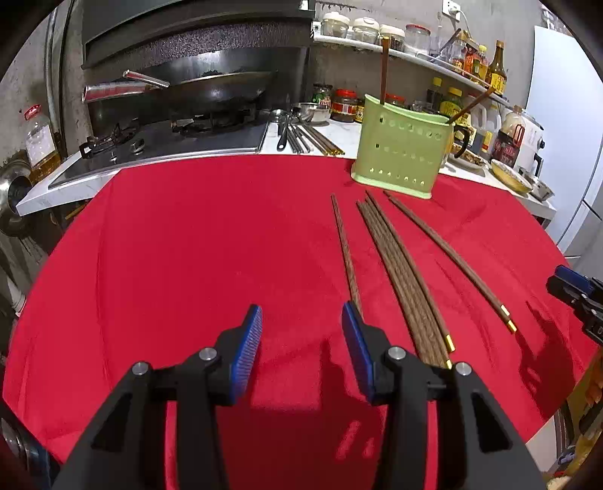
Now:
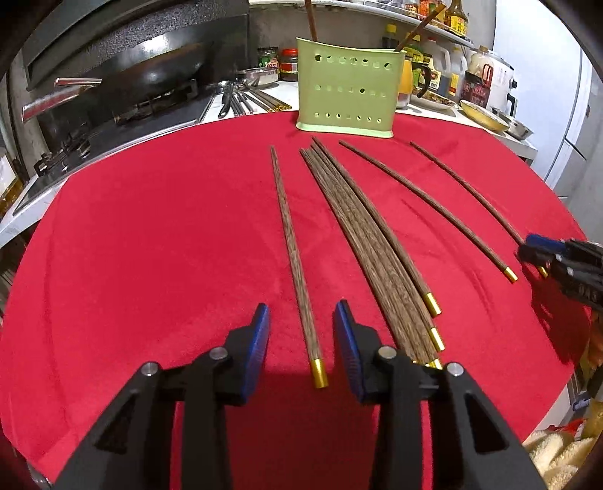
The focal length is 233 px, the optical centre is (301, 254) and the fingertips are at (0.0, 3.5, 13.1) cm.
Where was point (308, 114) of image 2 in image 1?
[363, 168]
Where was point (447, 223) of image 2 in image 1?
[467, 281]
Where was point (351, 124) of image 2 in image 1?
[398, 182]
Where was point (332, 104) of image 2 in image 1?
[387, 163]
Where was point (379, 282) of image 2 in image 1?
[414, 324]
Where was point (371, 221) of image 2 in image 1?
[412, 275]
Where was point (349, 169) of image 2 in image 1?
[397, 227]
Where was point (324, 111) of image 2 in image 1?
[379, 168]
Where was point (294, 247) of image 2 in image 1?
[355, 289]
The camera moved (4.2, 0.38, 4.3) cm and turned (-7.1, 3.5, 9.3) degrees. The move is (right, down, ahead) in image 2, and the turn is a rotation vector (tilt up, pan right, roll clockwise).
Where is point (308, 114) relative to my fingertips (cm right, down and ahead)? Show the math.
Same point in image 1: (363, 168)
Lens distortion: too large to triangulate
Estimated depth ≈ 27.4 cm
Right of the camera ≈ 1.0 cm
Down from the camera ≈ -18.8 cm
Offset = (right, down, depth) - fingertips = (1.0, -18.8, 27.4) - (0.0, 3.5, 13.1) = (1.0, -22.3, 14.3) cm
Between the fingers? no
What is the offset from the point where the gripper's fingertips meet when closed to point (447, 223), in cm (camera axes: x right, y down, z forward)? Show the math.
Same point in image 1: (467, 281)
Lens distortion: too large to triangulate
Estimated depth ≈ 18.0 cm
Right of the camera ≈ 13.3 cm
Down from the camera ≈ -2.8 cm
Offset = (right, down, depth) - fingertips = (13.3, -2.8, 18.0) - (0.0, 3.5, 13.1) = (13.3, -6.3, 4.9) cm
Between the fingers? no
